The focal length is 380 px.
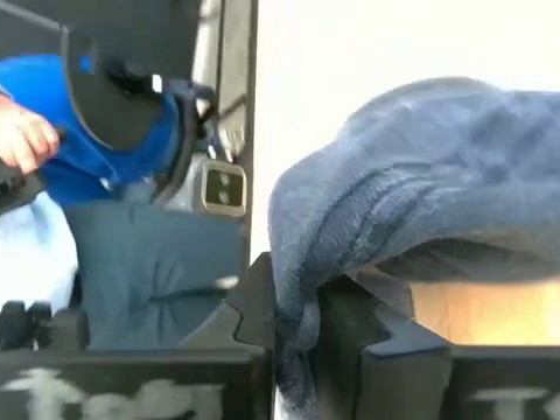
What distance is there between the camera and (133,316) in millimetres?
843

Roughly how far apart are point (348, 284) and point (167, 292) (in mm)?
873

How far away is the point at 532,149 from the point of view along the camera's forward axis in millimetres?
115

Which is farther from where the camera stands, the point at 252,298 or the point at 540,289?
the point at 540,289

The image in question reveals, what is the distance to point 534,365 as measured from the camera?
3.7cm

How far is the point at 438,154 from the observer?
4.01 inches

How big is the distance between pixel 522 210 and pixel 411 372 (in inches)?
3.11

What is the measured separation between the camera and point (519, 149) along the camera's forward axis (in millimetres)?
113

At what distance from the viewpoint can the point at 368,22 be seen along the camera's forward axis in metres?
0.288

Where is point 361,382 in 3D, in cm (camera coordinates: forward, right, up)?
(6.1, 1.3, -2.8)

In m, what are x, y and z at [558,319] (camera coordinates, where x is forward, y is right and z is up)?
(0.165, 0.118, -0.046)

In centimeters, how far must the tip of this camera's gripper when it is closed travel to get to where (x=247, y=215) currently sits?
26.0

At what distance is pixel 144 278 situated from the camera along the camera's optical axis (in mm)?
844

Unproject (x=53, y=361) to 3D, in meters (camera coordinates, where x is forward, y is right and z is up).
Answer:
(0.034, -0.021, -0.014)

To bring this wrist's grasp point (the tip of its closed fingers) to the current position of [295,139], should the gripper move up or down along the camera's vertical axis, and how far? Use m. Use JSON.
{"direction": "up", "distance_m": 0.081}

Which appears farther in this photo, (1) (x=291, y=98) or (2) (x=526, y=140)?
(1) (x=291, y=98)

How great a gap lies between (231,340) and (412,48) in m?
0.247

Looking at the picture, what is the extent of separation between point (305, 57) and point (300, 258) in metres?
0.305

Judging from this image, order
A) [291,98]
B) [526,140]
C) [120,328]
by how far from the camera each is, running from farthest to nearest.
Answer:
[120,328] > [291,98] > [526,140]

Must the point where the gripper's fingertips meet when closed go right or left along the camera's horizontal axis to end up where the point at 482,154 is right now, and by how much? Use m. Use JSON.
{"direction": "right", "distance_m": 0.051}

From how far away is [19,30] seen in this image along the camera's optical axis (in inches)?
81.28

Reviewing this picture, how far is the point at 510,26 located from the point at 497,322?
0.151 m

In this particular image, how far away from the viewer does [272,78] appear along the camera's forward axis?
0.383 metres

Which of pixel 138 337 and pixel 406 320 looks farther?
pixel 138 337

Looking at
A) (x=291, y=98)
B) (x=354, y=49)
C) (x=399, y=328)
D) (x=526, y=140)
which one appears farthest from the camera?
(x=291, y=98)

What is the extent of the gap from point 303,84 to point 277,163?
7.4cm

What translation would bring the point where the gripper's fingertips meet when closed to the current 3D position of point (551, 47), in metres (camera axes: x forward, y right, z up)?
(0.076, 0.124, 0.096)
